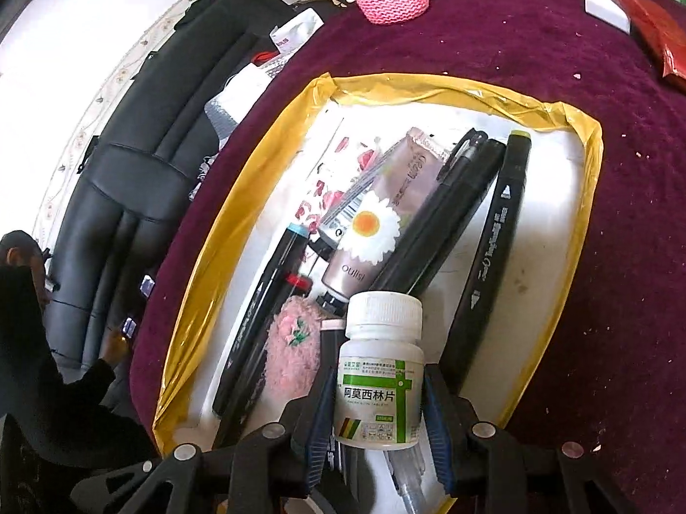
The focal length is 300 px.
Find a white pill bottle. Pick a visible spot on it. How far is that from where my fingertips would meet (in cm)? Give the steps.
Where the fingertips would meet: at (379, 378), depth ≈ 12.9 cm
White pill bottle: at (382, 362), depth ≈ 10.4 cm
Forward = object depth − fingertip depth = 10.4 − 12.9 = -2.5 cm
Right of the fingertips ≈ 0.1 cm
Down from the fingertips ≈ -1.3 cm
Total distance = √(forward² + right² + down²) = √((-2.5)² + 0.1² + (-1.3)²) = 2.8 cm
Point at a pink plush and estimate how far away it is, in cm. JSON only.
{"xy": [294, 333], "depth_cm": 14.4}
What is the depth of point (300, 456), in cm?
7.2
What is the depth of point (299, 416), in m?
0.087
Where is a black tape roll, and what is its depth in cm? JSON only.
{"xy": [335, 508], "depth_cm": 10.8}
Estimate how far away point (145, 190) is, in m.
0.731
